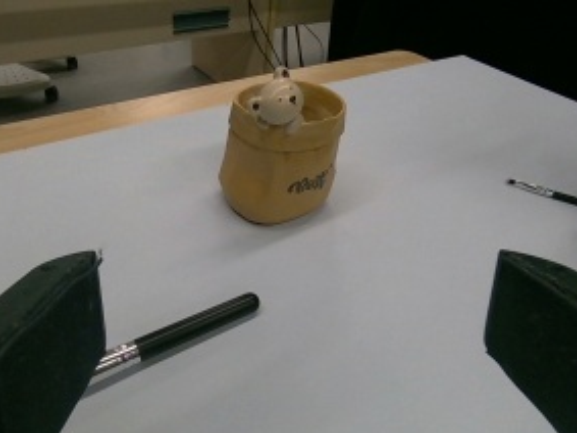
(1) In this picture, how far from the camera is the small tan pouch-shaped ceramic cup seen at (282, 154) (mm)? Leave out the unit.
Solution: 281
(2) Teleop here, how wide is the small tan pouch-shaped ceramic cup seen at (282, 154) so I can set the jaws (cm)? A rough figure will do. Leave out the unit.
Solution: 8
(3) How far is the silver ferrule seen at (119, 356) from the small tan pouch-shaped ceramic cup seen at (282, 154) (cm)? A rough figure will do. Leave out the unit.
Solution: 15
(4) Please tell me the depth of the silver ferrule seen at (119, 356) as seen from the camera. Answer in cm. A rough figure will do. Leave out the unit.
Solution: 22
